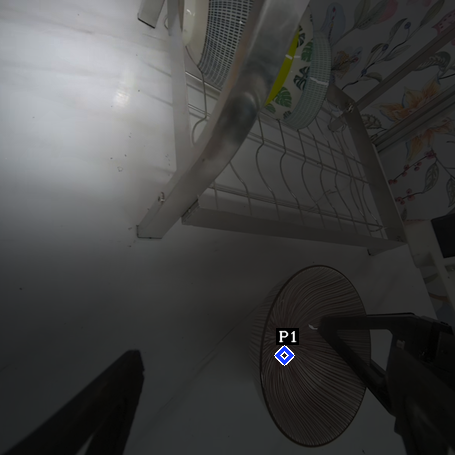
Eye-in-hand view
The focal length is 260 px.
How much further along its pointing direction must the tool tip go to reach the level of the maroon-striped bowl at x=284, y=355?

8.3cm in the pointing direction.

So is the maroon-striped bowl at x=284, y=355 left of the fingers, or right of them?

Right, no doubt.

